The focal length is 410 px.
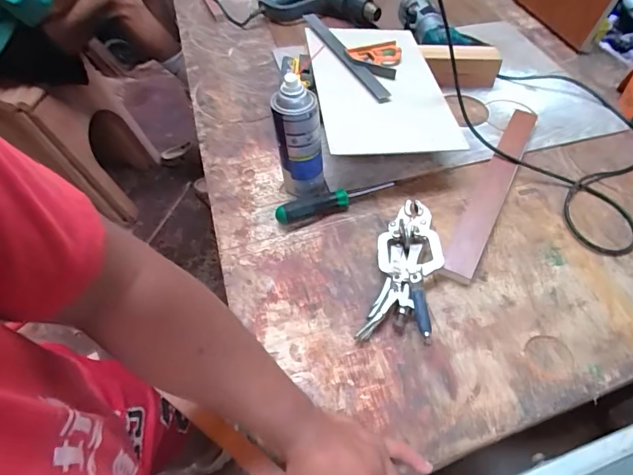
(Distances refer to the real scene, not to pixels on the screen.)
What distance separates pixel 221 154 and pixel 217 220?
0.155m

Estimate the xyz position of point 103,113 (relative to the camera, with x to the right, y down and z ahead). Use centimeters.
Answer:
(-78.7, -46.6, 168.9)

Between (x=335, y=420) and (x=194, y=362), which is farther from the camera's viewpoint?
(x=335, y=420)

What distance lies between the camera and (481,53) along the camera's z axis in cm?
78.7

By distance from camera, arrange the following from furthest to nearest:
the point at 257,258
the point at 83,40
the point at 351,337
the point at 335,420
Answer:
the point at 83,40, the point at 257,258, the point at 351,337, the point at 335,420

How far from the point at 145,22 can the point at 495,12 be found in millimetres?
1007

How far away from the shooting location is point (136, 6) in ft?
4.199

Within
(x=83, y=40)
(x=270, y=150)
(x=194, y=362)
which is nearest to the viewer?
(x=194, y=362)

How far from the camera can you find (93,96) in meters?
1.627

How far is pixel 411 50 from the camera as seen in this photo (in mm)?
814

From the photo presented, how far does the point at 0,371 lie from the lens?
0.264 m

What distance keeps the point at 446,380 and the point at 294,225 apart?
1.031 ft

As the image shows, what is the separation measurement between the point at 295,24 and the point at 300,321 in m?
0.783

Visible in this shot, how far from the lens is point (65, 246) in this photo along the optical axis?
0.948 feet

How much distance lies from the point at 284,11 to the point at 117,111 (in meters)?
0.971

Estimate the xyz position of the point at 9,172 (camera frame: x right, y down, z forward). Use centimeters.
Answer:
(-17.3, -3.7, 26.5)

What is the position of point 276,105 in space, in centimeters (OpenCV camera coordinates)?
(-5.1, -17.8, 57.1)

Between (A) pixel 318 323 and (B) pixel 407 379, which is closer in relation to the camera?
(B) pixel 407 379

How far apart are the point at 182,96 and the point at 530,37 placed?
1.663 m

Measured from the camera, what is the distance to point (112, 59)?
2.474 meters

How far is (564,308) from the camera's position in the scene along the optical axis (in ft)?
1.702

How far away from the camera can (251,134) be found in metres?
0.786

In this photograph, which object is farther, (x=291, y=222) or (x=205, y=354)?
(x=291, y=222)
